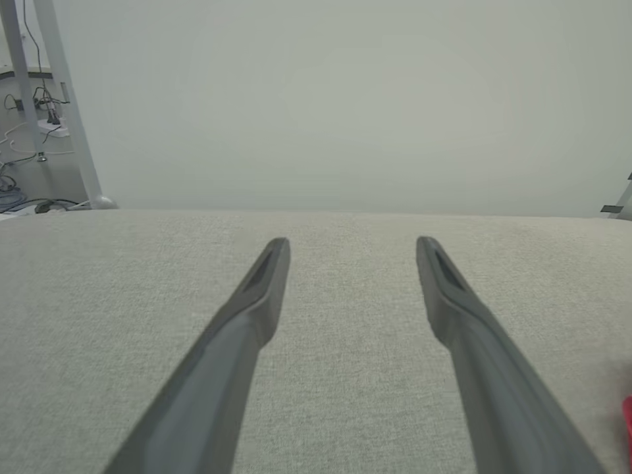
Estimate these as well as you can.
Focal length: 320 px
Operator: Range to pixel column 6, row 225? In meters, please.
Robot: 0.383 m
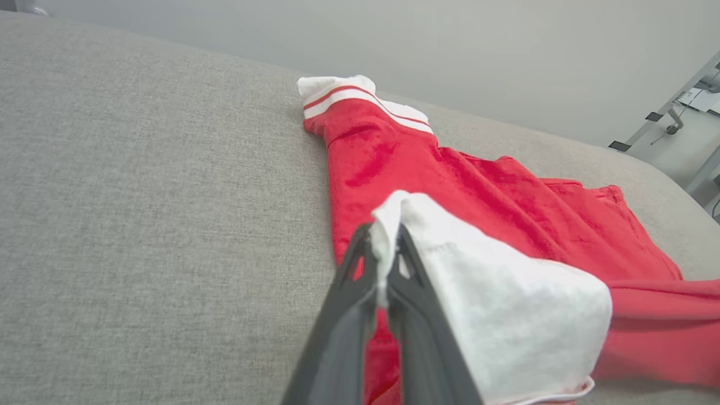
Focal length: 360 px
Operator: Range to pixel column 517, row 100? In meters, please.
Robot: 0.708 m
